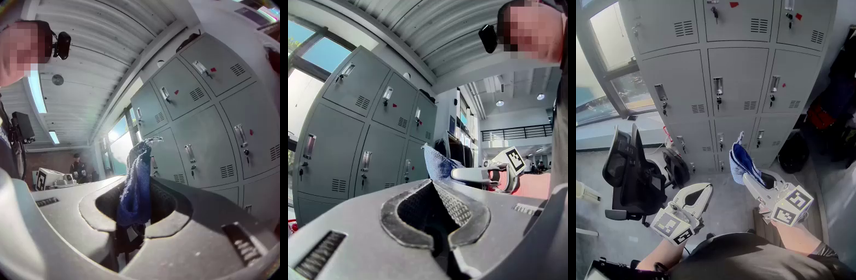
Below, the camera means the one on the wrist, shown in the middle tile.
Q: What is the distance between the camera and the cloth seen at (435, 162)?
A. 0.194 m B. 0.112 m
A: A
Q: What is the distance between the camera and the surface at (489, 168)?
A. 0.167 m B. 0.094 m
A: A
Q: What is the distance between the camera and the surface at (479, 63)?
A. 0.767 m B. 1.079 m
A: B
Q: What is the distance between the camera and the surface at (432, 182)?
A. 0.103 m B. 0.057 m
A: A
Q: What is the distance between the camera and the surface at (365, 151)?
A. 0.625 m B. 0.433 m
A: B
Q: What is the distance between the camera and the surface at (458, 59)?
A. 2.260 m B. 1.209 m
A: B
